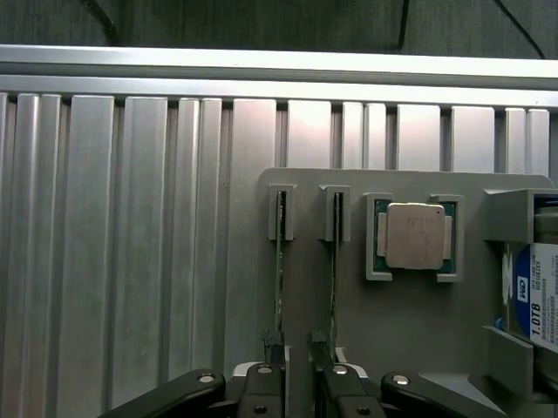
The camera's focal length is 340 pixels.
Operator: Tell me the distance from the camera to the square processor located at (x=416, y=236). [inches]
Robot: 8.8
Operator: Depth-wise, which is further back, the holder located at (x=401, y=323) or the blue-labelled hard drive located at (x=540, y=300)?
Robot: holder
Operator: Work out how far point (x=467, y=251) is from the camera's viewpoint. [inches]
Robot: 9.4
